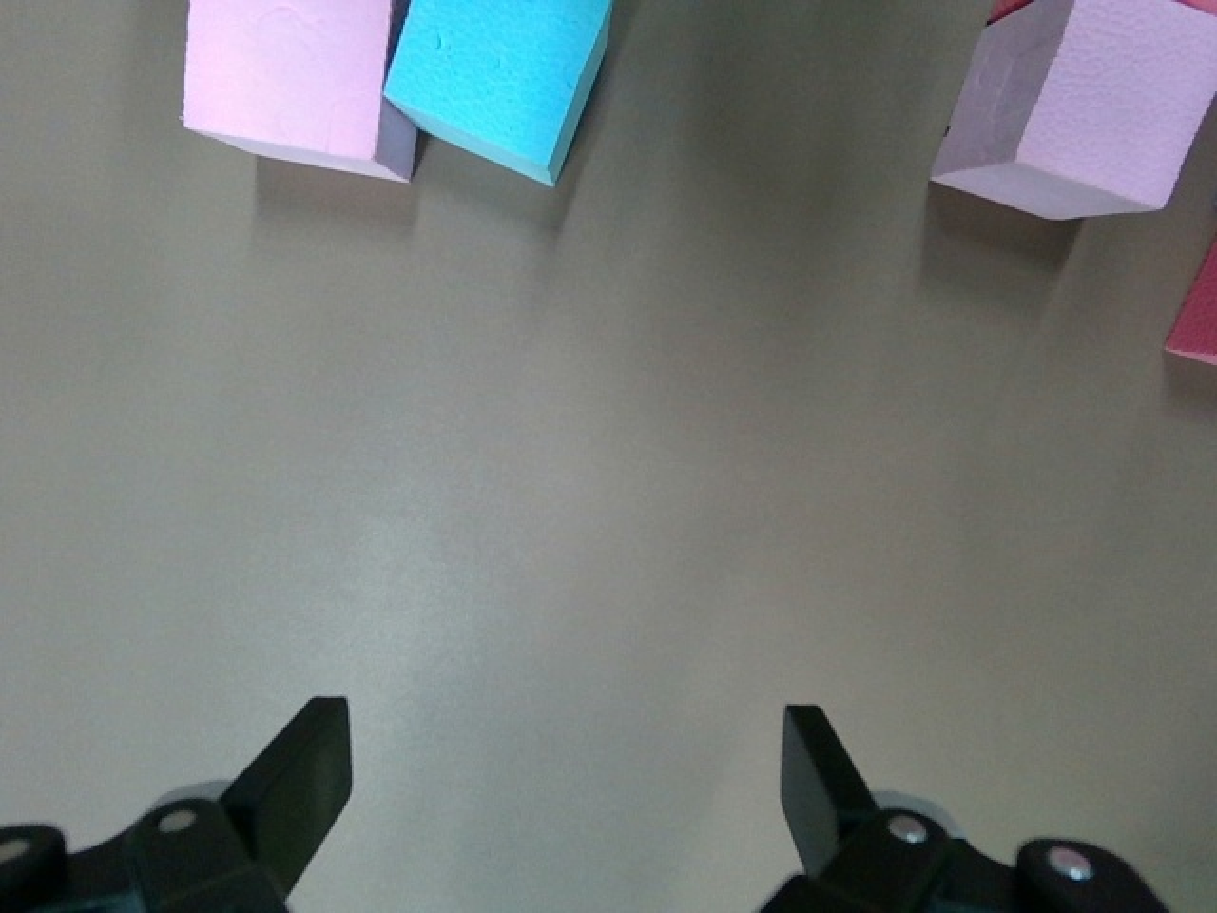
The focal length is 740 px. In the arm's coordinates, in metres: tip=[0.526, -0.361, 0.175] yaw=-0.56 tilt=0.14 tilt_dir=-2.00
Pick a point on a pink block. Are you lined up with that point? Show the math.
Pink block: at (286, 75)
Going straight down, the gripper lands at: (584, 510)
Offset right in the picture: about -0.091 m
Offset up in the picture: about 0.170 m
Picture right, in the arm's axes = (cos(yaw), sin(yaw)) = (cos(-0.56), sin(-0.56)) = (0.847, -0.531)
Picture up, in the arm's axes = (-sin(yaw), cos(yaw)) = (0.531, 0.847)
Move = offset right * picture right + offset up * picture up = -0.091 * (0.847, -0.531) + 0.170 * (0.531, 0.847) = (0.013, 0.192) m
Target = tip + move = (0.526, -0.361) + (0.013, 0.192) = (0.539, -0.169) m
Distance to move = sqrt(0.013^2 + 0.192^2) = 0.192 m
Lined up (within 0.02 m)? 0.192 >= 0.02, so no
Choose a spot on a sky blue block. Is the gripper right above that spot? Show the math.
Sky blue block: at (491, 75)
Going straight down, the gripper lands at: (584, 510)
Offset right in the picture: about -0.024 m
Offset up in the picture: about 0.168 m
Picture right, in the arm's axes = (cos(yaw), sin(yaw)) = (cos(-0.56), sin(-0.56)) = (0.847, -0.531)
Picture up, in the arm's axes = (-sin(yaw), cos(yaw)) = (0.531, 0.847)
Move = offset right * picture right + offset up * picture up = -0.024 * (0.847, -0.531) + 0.168 * (0.531, 0.847) = (0.069, 0.155) m
Target = tip + move = (0.526, -0.361) + (0.069, 0.155) = (0.595, -0.206) m
Distance to move = sqrt(0.069^2 + 0.155^2) = 0.170 m
Lined up (within 0.02 m)? 0.170 >= 0.02, so no
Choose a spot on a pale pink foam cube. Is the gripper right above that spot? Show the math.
Pale pink foam cube: at (1088, 94)
Going straight down, the gripper lands at: (584, 510)
Offset right in the picture: about 0.175 m
Offset up in the picture: about 0.161 m
Picture right, in the arm's axes = (cos(yaw), sin(yaw)) = (cos(-0.56), sin(-0.56)) = (0.847, -0.531)
Picture up, in the arm's axes = (-sin(yaw), cos(yaw)) = (0.531, 0.847)
Move = offset right * picture right + offset up * picture up = 0.175 * (0.847, -0.531) + 0.161 * (0.531, 0.847) = (0.234, 0.043) m
Target = tip + move = (0.526, -0.361) + (0.234, 0.043) = (0.760, -0.318) m
Distance to move = sqrt(0.234^2 + 0.043^2) = 0.238 m
Lined up (within 0.02 m)? 0.238 >= 0.02, so no
